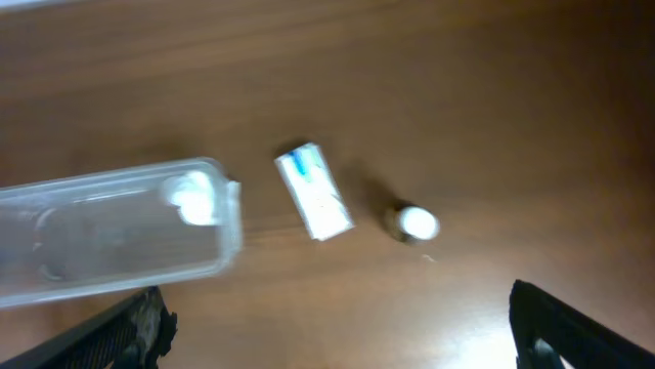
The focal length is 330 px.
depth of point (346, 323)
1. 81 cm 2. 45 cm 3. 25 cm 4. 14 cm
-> 2.
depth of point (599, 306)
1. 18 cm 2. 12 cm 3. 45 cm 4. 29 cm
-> 3.
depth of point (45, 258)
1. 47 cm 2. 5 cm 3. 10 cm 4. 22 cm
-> 1.
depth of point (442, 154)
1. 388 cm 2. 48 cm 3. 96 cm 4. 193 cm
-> 2.
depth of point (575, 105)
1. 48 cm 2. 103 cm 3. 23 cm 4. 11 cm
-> 1.
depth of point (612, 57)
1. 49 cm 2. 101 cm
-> 1.
